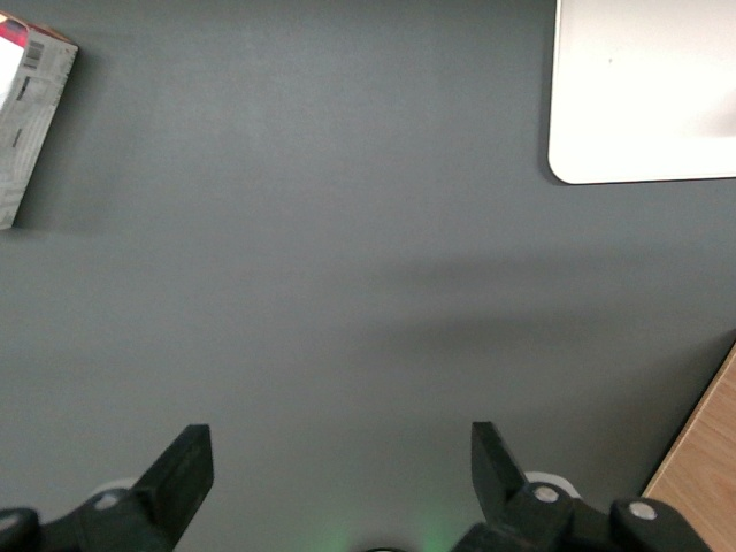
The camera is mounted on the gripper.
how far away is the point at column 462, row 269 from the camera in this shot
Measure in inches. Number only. 22.6
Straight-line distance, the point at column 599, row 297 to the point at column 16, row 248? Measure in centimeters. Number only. 75.6
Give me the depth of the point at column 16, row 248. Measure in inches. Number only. 22.2
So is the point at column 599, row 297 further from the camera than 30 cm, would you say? yes
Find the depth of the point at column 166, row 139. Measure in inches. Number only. 20.9
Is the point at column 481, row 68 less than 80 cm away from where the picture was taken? yes
